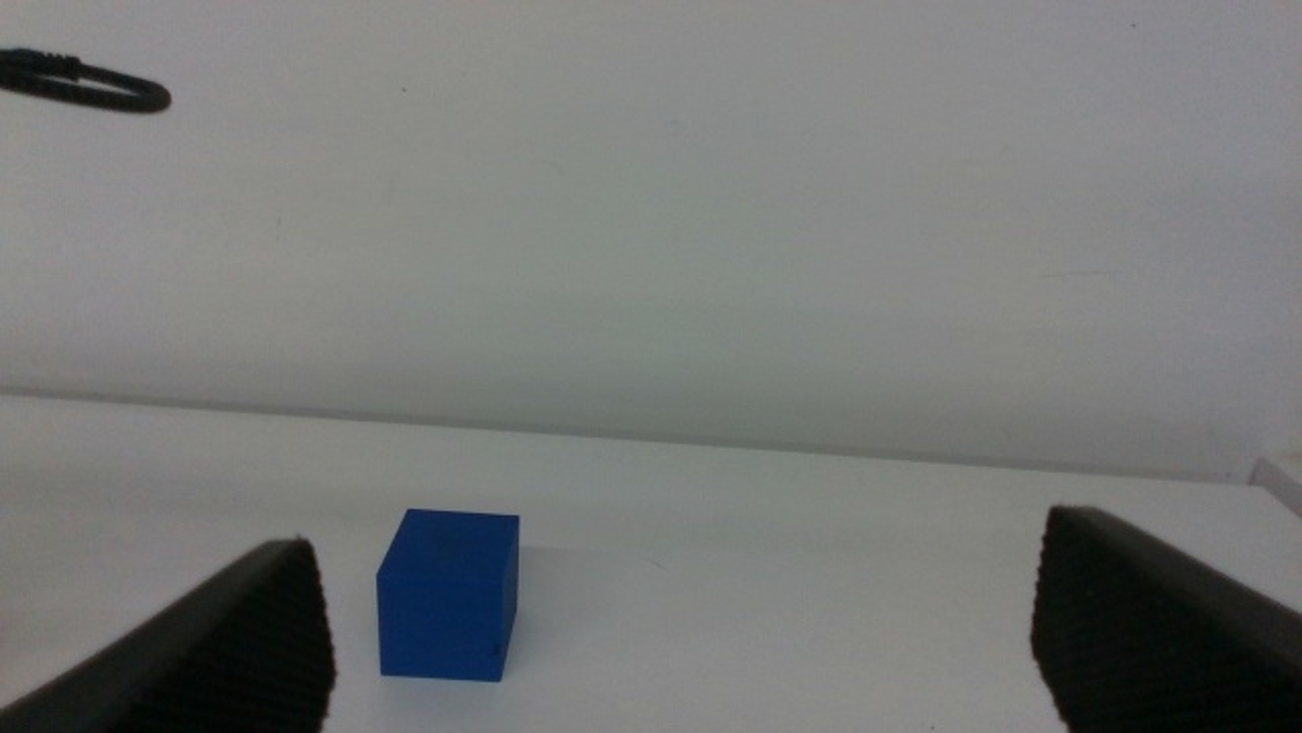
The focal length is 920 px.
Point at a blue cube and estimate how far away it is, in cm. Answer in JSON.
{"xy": [450, 569], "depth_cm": 37.3}
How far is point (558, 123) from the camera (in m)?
0.584
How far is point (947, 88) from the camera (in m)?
0.576
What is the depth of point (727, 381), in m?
0.655
